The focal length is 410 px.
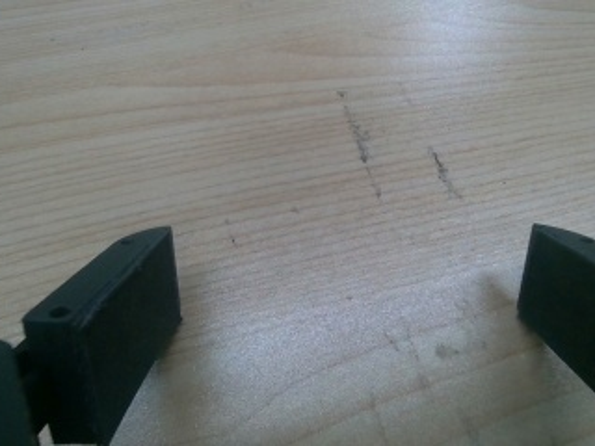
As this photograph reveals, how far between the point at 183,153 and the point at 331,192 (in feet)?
0.156

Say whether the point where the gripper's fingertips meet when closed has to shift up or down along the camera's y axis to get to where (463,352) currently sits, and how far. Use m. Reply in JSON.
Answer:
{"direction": "down", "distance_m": 0.023}

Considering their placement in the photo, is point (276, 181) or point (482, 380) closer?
point (482, 380)

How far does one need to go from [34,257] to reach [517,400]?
126mm

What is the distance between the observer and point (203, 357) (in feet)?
0.316

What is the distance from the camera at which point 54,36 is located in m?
0.152

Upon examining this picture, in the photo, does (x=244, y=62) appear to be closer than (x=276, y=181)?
No

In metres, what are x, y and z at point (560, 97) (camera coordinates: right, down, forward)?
(0.088, -0.042, 0.131)

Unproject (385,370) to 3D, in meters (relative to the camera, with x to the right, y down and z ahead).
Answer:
(0.021, 0.035, 0.093)

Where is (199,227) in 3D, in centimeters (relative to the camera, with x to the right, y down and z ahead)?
(-2.7, 0.1, 11.3)

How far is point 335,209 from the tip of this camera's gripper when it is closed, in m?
0.011

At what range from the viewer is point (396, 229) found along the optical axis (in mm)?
111

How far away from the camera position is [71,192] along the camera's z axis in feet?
0.392

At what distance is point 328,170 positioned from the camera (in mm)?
120

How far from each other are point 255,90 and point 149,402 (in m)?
0.098

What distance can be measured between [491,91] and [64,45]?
0.153 meters

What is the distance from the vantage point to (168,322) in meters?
0.092

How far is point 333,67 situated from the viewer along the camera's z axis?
0.140 meters

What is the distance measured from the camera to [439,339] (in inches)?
3.79

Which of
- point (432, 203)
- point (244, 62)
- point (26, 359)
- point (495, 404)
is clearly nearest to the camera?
point (26, 359)

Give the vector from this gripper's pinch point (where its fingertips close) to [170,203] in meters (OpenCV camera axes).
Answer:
(-0.049, -0.013, 0.003)

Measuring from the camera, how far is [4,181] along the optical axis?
0.122 m

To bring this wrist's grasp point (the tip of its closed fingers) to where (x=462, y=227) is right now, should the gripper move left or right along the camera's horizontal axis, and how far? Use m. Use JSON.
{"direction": "right", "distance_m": 0.033}

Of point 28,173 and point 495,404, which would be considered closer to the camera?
point 495,404

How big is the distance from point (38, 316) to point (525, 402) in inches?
3.86

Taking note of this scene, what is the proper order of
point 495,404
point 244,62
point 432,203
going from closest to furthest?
point 495,404 < point 432,203 < point 244,62
